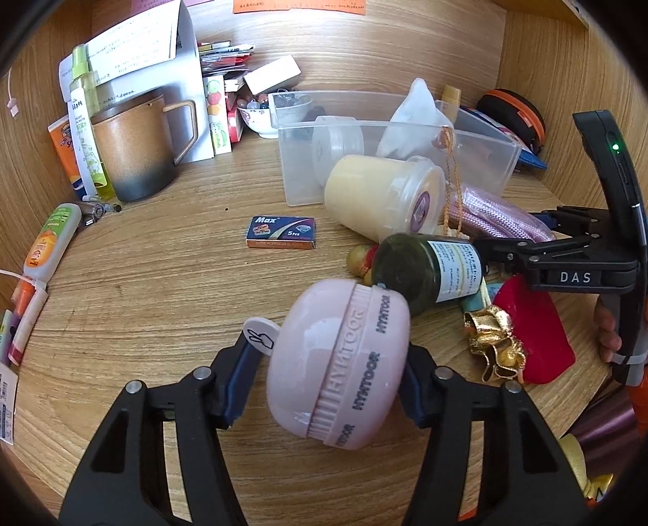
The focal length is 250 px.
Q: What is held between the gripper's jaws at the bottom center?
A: A pink case
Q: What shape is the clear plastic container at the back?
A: Rectangular, like an open box
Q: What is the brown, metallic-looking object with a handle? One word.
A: Mug
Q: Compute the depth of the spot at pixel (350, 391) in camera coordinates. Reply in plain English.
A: Somewhere near 6.4cm.
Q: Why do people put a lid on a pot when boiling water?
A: A lid traps heat so the water boils faster.
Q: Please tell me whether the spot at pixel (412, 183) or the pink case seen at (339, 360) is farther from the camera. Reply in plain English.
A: I'd go with the spot at pixel (412, 183).
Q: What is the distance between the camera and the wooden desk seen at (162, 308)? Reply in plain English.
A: I'd say 13.2cm.
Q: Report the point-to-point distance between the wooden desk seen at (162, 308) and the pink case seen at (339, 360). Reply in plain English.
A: Estimated: 12.6cm.
